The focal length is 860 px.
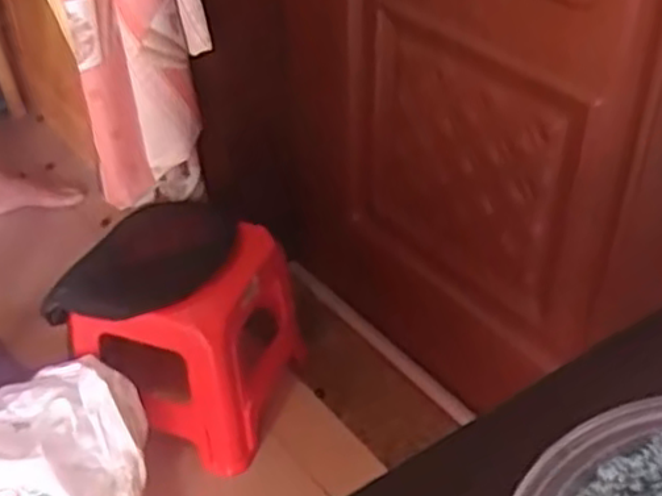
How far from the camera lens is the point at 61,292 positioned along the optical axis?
127.1cm

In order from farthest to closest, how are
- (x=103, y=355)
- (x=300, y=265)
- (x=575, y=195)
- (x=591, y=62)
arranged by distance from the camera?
(x=300, y=265) > (x=103, y=355) > (x=575, y=195) > (x=591, y=62)

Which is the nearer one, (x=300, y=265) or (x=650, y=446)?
(x=650, y=446)

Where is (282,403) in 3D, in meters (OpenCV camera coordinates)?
(-0.080, 0.255, 1.415)

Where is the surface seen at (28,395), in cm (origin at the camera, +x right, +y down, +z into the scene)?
(-43.4, 21.1, 123.1)

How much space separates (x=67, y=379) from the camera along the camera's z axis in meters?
1.24

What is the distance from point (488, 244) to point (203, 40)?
498 mm

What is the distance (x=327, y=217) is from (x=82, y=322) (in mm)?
421

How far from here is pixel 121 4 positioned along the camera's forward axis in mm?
1171

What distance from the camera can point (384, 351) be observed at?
1448 mm

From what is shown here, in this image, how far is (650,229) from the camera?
3.187ft

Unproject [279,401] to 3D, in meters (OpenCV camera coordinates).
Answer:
(-0.084, 0.253, 1.413)

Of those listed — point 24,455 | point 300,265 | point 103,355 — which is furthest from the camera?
point 300,265

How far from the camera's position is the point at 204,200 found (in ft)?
4.67

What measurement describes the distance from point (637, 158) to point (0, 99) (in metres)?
1.86

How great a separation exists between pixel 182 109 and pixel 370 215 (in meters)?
0.34

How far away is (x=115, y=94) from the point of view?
1.27 metres

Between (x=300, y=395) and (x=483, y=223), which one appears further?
(x=300, y=395)

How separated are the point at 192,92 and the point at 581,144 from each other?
566 mm

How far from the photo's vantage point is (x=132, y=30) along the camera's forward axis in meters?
1.20

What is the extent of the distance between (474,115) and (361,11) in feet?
0.81

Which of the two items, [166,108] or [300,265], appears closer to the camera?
[166,108]

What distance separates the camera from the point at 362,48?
1.24 meters
